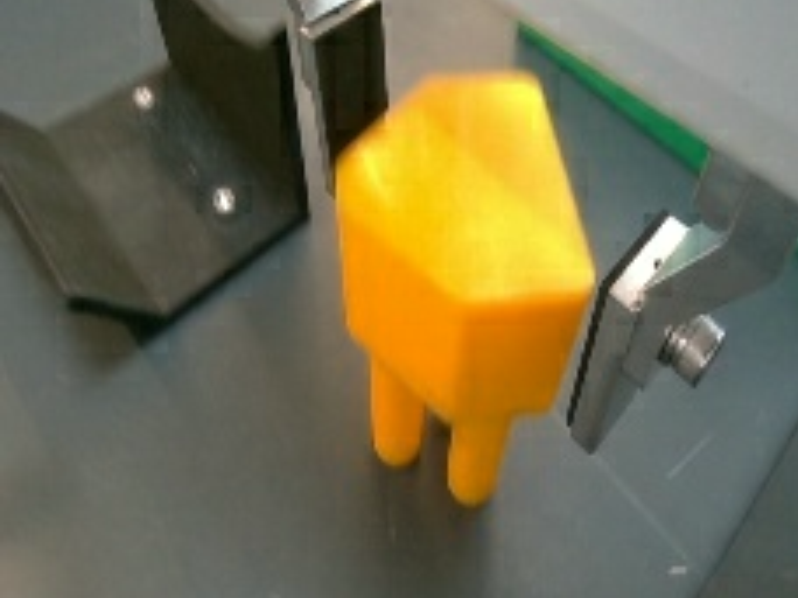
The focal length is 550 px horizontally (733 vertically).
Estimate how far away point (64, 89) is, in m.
0.295
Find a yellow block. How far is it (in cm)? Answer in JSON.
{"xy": [467, 274], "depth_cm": 12.2}
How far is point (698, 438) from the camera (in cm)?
22.8
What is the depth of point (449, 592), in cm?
19.5
